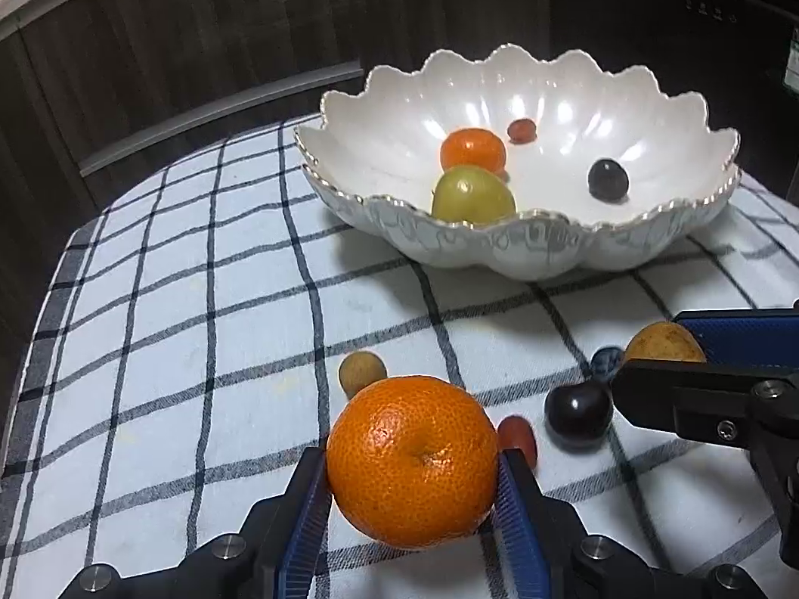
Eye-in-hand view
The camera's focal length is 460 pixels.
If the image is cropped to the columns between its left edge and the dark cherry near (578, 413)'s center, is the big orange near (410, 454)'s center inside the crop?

yes

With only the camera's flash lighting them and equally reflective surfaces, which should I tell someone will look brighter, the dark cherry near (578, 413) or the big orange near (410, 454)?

the big orange

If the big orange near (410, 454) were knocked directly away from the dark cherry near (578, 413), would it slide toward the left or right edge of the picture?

left

